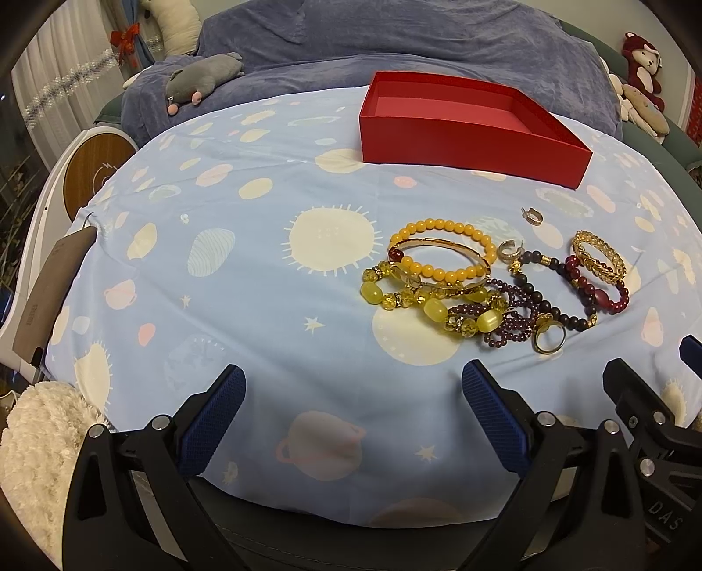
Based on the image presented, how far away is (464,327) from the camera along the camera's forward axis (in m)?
0.123

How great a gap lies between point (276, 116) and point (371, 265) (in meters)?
0.345

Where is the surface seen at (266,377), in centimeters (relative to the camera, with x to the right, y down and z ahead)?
(-4.5, 4.8, 13.0)

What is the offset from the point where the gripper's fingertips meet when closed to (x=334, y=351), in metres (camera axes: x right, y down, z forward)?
(-0.008, -0.001, 0.006)

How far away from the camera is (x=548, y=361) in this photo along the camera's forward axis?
0.118 metres

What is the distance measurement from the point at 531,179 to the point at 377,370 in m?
0.241

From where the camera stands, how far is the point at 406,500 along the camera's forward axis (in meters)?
0.089

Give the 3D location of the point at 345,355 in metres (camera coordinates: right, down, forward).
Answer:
(-0.003, 0.036, 0.135)

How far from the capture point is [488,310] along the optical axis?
12.7cm

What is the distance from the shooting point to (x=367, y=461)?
10.3 centimetres

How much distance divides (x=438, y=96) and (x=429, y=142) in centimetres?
23.9

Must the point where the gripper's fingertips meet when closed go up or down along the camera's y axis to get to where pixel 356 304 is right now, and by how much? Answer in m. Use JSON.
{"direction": "up", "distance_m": 0.024}

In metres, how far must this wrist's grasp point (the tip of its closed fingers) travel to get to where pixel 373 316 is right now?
0.027

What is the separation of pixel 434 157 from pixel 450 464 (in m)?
0.236

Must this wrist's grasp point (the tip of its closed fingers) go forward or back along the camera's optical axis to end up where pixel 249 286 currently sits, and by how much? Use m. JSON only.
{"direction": "forward", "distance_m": 0.036}

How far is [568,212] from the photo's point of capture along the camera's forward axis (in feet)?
0.606

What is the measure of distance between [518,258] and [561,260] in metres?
0.045

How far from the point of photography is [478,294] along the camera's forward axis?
137 mm

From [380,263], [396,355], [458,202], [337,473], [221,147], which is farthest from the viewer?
[221,147]

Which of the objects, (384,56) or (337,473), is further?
(384,56)

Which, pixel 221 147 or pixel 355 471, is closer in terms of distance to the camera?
pixel 355 471

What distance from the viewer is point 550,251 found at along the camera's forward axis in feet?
0.529

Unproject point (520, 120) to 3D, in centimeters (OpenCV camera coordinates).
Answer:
(26.8, -26.3, 30.7)

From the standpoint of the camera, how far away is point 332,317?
0.488ft

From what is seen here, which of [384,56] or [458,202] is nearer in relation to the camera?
[458,202]

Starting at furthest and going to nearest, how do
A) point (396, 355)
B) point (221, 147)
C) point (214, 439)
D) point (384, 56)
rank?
point (384, 56) → point (221, 147) → point (396, 355) → point (214, 439)

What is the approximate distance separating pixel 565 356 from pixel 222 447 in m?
0.195
